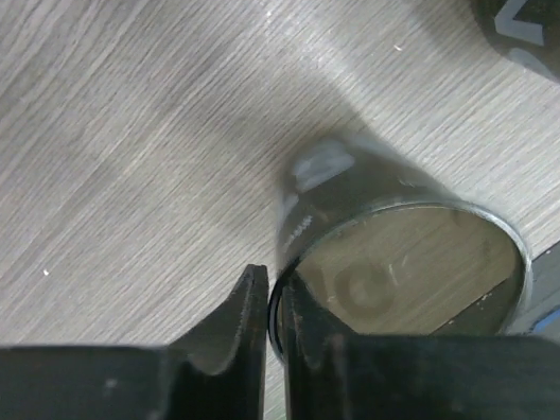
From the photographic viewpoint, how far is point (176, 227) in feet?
0.699

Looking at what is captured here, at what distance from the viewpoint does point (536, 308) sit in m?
0.293

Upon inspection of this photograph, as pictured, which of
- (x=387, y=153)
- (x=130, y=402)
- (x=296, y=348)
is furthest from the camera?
(x=387, y=153)

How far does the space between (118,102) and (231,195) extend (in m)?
0.067

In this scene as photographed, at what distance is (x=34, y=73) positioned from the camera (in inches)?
6.64

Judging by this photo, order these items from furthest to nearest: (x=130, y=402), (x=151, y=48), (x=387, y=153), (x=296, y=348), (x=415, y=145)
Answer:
(x=415, y=145), (x=387, y=153), (x=151, y=48), (x=296, y=348), (x=130, y=402)

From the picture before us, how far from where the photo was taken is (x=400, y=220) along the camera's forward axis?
15.8cm

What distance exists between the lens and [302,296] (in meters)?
0.111

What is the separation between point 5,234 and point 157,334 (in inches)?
3.84

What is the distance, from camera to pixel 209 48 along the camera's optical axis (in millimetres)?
176

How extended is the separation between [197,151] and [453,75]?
12.7cm

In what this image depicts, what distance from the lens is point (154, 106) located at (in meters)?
0.183

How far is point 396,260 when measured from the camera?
16.0 cm

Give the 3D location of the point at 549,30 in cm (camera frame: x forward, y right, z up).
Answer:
(13.2, 8.5, 5.7)

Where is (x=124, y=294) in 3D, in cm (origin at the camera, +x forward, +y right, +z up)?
(22.7, -8.5, -4.6)

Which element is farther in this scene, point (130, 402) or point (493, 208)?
point (493, 208)

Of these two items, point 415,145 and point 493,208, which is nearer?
point 415,145

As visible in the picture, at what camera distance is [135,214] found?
0.675 ft

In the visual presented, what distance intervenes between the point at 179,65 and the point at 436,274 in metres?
0.134

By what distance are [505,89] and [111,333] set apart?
250mm

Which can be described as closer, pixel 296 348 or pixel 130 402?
pixel 130 402

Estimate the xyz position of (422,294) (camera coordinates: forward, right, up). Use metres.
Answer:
(0.156, 0.054, -0.032)

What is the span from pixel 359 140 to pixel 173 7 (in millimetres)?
98
